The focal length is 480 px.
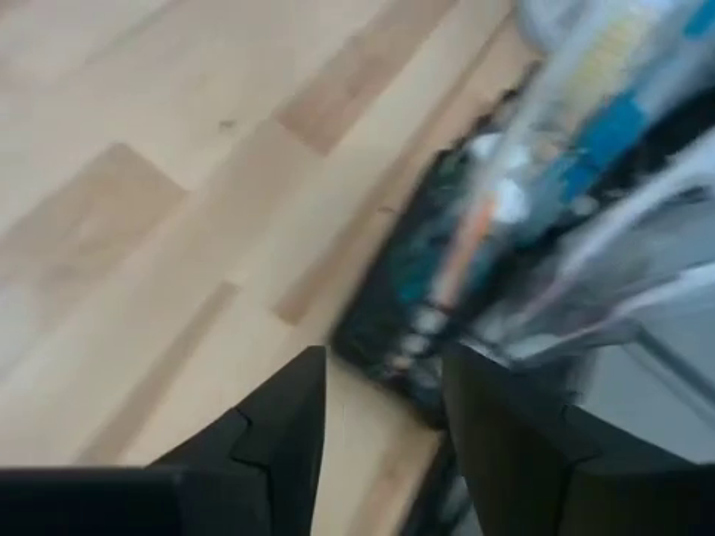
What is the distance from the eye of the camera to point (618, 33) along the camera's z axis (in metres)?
0.19

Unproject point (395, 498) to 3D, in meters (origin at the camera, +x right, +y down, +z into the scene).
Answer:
(0.019, 0.116, 0.242)

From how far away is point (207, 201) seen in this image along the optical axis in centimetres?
25.7

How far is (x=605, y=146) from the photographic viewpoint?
0.21m

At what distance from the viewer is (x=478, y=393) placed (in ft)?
0.27

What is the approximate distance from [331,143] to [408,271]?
102mm

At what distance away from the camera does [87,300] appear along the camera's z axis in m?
0.22

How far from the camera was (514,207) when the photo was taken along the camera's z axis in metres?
0.20

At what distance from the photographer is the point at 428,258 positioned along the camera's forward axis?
0.25 metres

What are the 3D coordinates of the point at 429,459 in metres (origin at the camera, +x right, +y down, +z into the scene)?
(0.038, 0.102, 0.256)

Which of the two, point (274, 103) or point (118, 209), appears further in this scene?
point (274, 103)

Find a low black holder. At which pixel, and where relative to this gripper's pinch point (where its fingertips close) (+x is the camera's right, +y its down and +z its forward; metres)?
[386, 322], offset (0.007, 0.007, 0.133)

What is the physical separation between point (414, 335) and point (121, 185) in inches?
6.49

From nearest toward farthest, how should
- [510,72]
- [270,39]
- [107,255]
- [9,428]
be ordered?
[9,428] → [107,255] → [270,39] → [510,72]

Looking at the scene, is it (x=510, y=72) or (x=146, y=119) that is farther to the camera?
(x=510, y=72)

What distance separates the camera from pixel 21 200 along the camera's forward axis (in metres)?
0.22

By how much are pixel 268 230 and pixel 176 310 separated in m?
0.07

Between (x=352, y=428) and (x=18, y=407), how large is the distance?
0.490 feet
